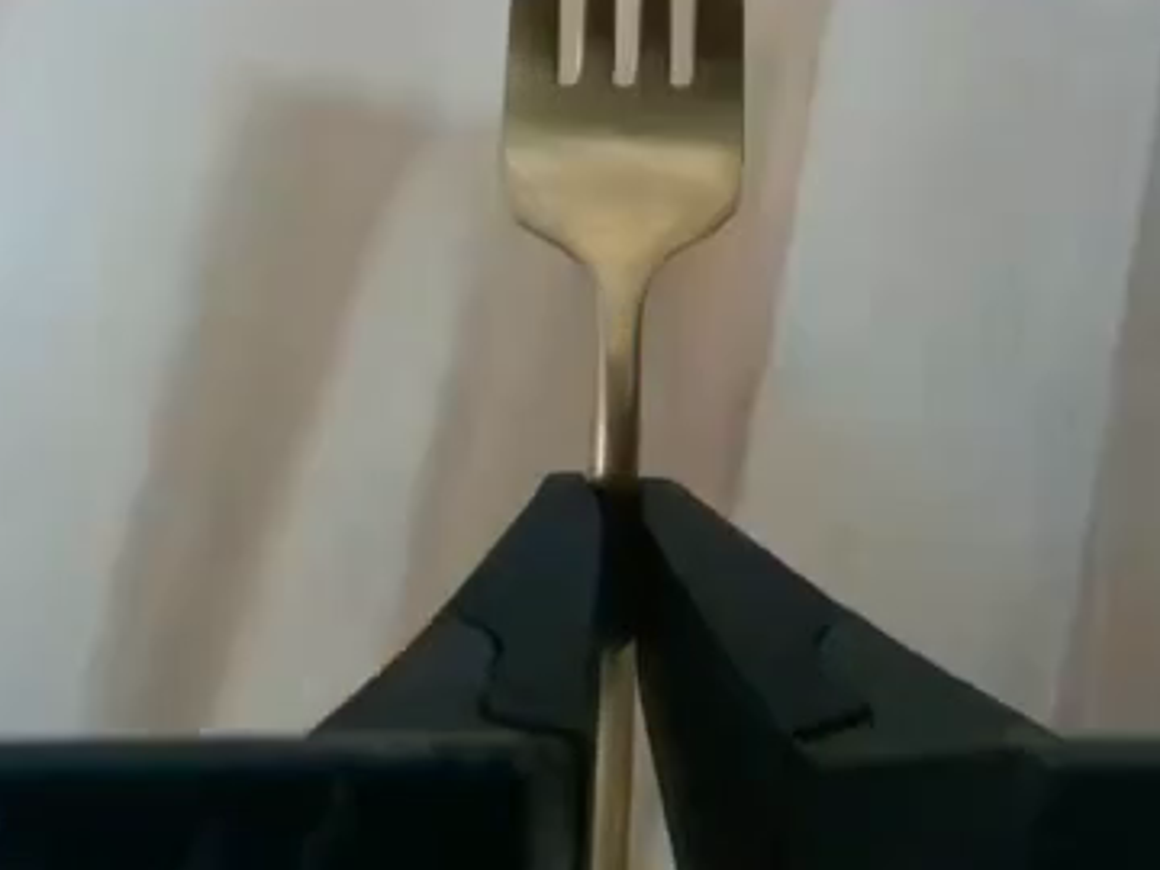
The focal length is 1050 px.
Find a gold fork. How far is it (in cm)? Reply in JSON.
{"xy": [626, 56], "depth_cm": 11.1}
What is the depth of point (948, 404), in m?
0.137
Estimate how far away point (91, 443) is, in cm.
15.8
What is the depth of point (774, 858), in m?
0.062
